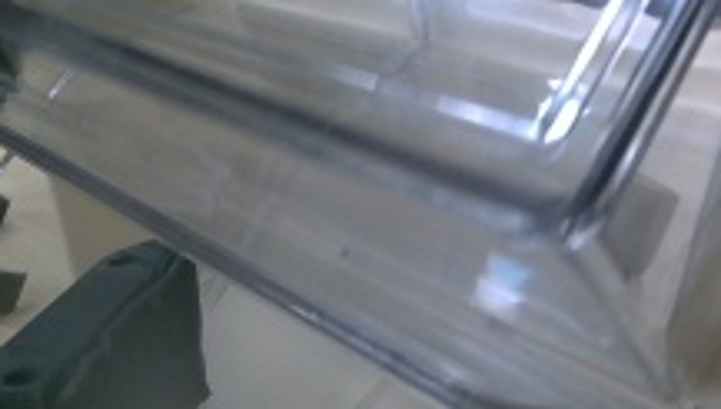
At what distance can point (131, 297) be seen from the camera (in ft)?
0.269

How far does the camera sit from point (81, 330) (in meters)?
0.076

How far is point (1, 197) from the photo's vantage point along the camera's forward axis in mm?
451

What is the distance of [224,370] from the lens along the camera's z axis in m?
0.322

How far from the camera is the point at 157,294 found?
0.086m

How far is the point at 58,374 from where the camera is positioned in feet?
0.225

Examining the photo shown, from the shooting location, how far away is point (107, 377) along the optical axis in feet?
0.248

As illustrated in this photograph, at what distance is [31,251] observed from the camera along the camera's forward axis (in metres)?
0.413

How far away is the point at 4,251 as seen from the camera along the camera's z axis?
418 millimetres
